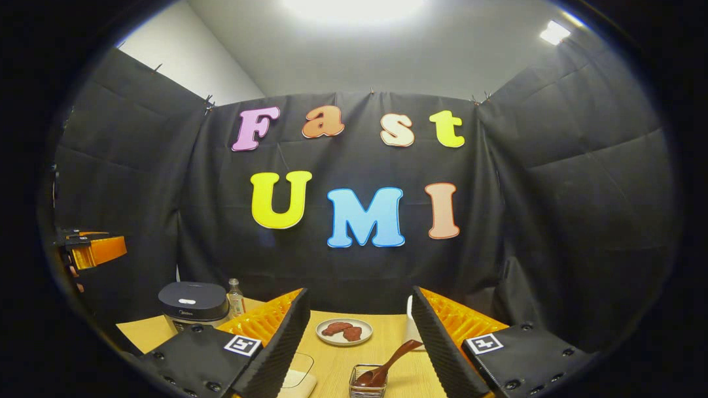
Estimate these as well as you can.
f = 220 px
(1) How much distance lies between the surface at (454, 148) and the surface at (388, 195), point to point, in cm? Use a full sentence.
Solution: Going straight from the surface at (454, 148) to the surface at (388, 195) covers 48.6cm.
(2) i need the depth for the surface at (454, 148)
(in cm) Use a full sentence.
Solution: Seen from the camera, the surface at (454, 148) lies at a depth of 102.7cm.
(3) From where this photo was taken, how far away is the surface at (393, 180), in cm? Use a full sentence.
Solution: The distance from the camera to the surface at (393, 180) comes out to 101.2cm.
